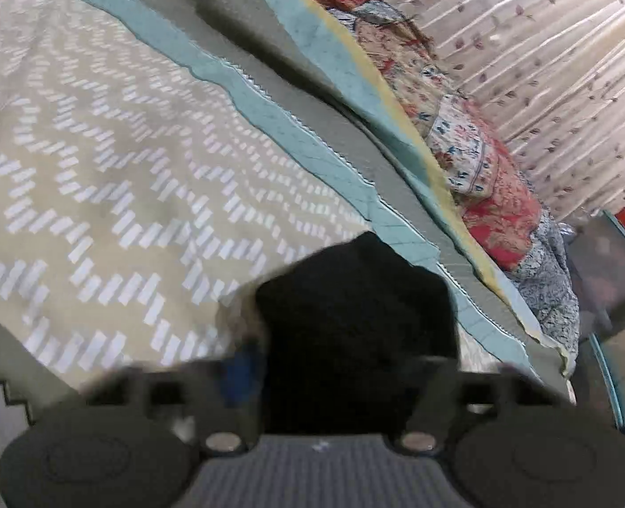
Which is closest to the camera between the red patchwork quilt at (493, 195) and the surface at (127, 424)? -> the surface at (127, 424)
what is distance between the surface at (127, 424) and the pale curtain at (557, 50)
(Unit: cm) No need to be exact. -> roughly 149 centimeters
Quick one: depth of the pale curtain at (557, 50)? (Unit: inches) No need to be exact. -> roughly 32 inches
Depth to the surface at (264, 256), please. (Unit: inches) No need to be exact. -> roughly 7 inches
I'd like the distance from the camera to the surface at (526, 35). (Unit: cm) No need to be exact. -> roughly 82 centimeters
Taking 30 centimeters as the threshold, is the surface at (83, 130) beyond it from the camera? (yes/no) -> no
